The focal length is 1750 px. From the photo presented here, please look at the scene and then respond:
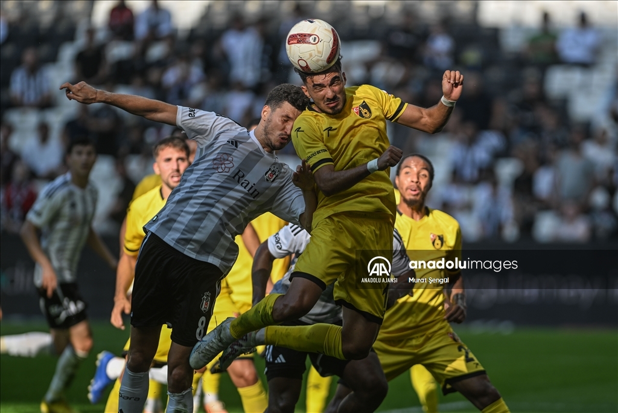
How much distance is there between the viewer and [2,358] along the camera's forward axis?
78.8 feet

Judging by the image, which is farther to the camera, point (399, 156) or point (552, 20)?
point (552, 20)

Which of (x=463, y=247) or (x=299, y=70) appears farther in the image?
(x=463, y=247)

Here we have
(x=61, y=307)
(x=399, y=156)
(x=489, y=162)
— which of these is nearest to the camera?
(x=399, y=156)

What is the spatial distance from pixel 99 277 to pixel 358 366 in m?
20.1

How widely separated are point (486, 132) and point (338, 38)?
81.5 ft

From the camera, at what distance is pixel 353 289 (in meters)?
11.8

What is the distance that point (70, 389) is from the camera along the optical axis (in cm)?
1925

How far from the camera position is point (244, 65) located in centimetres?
3753

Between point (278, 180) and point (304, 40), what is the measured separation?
1.15 metres

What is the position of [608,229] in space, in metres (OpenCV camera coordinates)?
(5.74, 0.44, 33.56)

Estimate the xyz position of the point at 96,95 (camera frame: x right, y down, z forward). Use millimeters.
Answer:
(-1365, -710, 11242)

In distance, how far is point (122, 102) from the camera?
11.2m

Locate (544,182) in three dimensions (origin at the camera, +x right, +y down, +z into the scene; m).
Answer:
(4.76, -0.48, 35.41)

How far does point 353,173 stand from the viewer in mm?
11000

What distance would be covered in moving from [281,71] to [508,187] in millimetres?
21964

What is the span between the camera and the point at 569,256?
3175 cm

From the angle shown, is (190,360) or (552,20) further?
(552,20)

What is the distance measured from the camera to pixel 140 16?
39.9m

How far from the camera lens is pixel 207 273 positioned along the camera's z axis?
38.8 feet

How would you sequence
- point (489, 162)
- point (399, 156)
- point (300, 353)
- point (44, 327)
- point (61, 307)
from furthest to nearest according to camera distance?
point (489, 162)
point (44, 327)
point (61, 307)
point (300, 353)
point (399, 156)

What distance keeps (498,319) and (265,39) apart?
27.0 ft

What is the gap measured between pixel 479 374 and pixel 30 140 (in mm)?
25432
